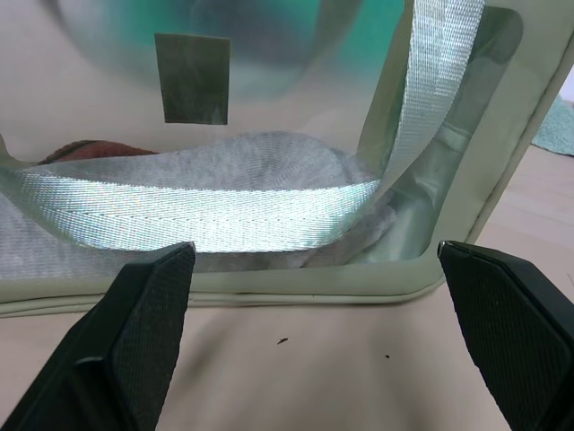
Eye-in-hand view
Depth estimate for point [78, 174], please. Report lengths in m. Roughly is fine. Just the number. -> 0.15
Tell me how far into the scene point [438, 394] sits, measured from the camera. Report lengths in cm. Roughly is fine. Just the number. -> 13
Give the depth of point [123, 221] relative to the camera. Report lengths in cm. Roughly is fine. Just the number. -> 14
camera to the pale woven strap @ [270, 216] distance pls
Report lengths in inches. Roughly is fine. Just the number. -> 6
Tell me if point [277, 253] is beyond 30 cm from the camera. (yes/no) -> No
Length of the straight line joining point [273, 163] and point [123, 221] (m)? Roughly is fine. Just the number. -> 0.07
